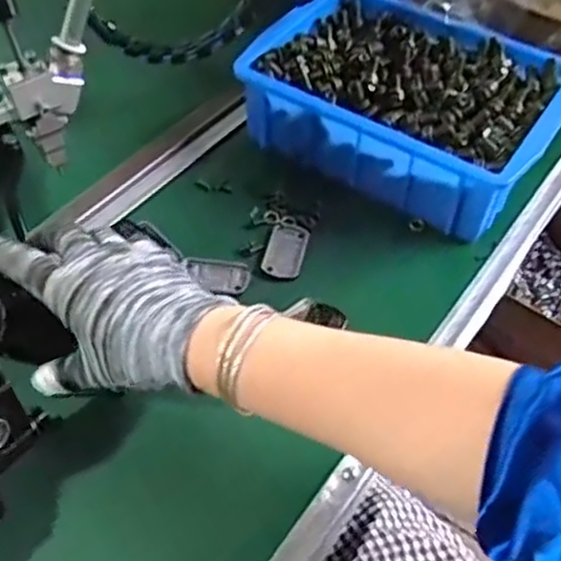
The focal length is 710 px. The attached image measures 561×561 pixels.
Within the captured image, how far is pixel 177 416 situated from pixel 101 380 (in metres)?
0.052

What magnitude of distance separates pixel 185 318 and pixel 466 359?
15.2 centimetres

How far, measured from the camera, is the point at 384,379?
0.352 meters

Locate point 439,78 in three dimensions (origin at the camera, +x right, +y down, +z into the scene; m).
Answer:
(0.131, -0.166, 0.579)

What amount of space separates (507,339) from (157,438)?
0.752 metres

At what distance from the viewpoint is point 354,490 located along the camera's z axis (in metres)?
0.418

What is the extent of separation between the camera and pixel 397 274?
1.746 feet

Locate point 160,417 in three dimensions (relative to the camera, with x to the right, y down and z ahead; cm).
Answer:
(-7.4, 8.4, 43.7)

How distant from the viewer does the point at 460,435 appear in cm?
33.1

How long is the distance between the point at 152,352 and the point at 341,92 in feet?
0.962

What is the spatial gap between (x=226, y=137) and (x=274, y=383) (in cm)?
30.1

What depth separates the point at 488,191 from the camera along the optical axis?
0.503m

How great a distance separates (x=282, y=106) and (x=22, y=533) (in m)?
0.362

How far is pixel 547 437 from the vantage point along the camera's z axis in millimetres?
286

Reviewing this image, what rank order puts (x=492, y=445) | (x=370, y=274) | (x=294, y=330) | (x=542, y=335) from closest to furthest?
1. (x=492, y=445)
2. (x=294, y=330)
3. (x=370, y=274)
4. (x=542, y=335)

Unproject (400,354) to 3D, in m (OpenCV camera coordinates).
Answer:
(0.061, 0.038, 0.359)

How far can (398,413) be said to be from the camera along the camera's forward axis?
0.345 m

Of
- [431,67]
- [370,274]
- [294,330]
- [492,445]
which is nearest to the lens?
[492,445]

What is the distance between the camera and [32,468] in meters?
0.413

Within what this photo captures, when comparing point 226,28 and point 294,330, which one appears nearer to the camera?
point 294,330

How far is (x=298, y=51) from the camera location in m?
0.583

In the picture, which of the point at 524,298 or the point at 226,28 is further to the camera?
the point at 524,298

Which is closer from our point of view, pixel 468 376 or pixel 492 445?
pixel 492 445
